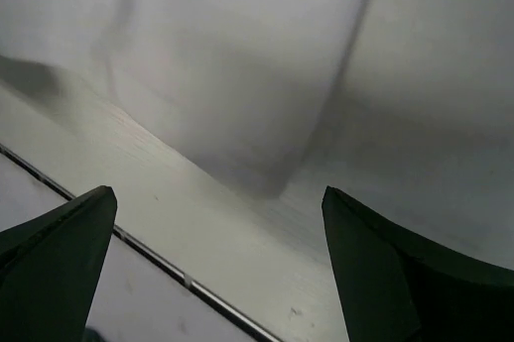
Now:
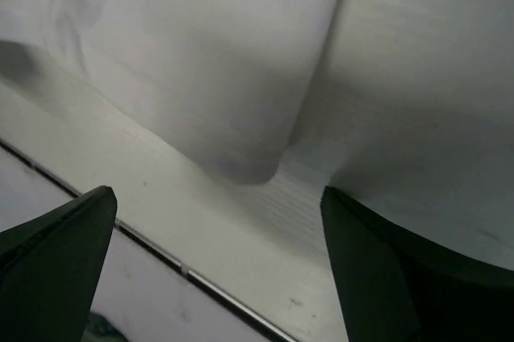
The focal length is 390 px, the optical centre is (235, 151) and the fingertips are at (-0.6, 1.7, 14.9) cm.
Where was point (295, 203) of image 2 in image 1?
[301, 217]
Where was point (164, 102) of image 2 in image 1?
[185, 120]
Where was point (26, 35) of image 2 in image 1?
[57, 58]
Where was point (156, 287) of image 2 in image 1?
[156, 300]
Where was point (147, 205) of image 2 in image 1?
[156, 218]
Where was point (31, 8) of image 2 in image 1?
[64, 35]
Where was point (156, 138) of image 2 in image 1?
[173, 153]
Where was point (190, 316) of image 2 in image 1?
[188, 328]
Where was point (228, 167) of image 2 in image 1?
[241, 181]
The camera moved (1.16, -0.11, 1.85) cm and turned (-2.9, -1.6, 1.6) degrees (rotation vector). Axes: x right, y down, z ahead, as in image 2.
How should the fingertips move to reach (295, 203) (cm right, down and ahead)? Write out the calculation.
Same point in image 1: (301, 217)
Lens distortion: small
Corrected for the turn = (301, 217) rotated by (2.9, 1.6, -1.6) degrees = (313, 195)
Parallax in x = 313 - 295 = 18 px
Pixels from centre = 313 - 235 = 78 px
Depth = (focal length × move right - pixels from centre × move ahead) / parallax = (390 × 1.16 - 78 × 1.85) / 18 = (452.4 - 144.3) / 18 = 308.1 / 18 = 17.1 cm
Right of the camera = (x - centre x) × depth / focal length = (295 - 235) × 17.1 / 390 = 2.6 cm
Down from the camera = (y - centre y) × depth / focal length = (203 - 151) × 17.1 / 390 = 2.3 cm
From the fingertips = (right, down, depth) - fingertips = (2.6, 2.3, 17.1) - (-0.6, 1.7, 14.9) = (3.2, 0.6, 2.2) cm
Between the fingers? no
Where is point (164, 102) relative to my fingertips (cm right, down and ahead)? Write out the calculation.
Same point in image 1: (185, 120)
Lens distortion: small
Corrected for the turn = (185, 120) rotated by (2.9, 1.6, -1.6) degrees = (195, 101)
Parallax in x = 195 - 164 = 31 px
Pixels from centre = 195 - 235 = -40 px
Depth = (focal length × move right - pixels from centre × move ahead) / parallax = (390 × 1.16 - (-40) × 1.85) / 31 = (452.4 - (-74)) / 31 = 526.4 / 31 = 17.0 cm
Right of the camera = (x - centre x) × depth / focal length = (164 - 235) × 17.0 / 390 = -3.1 cm
Down from the camera = (y - centre y) × depth / focal length = (102 - 151) × 17.0 / 390 = -2.1 cm
From the fingertips = (right, down, depth) - fingertips = (-3.1, -2.1, 17.0) - (-0.6, 1.7, 14.9) = (-2.5, -3.8, 2.1) cm
Between the fingers? no
